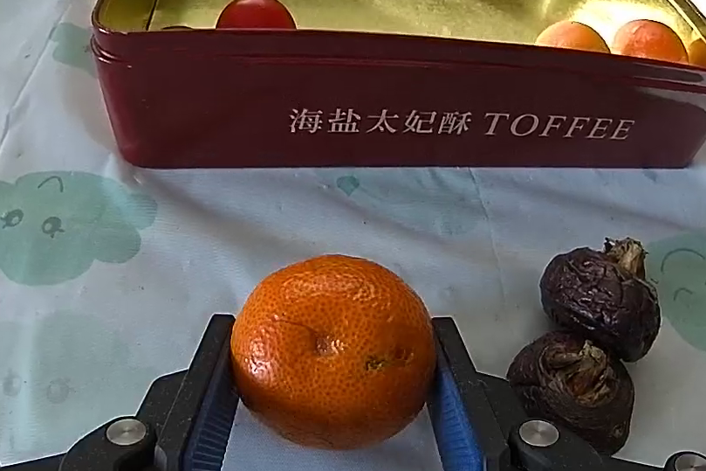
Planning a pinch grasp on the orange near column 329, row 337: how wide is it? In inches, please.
approx. 1.5 in
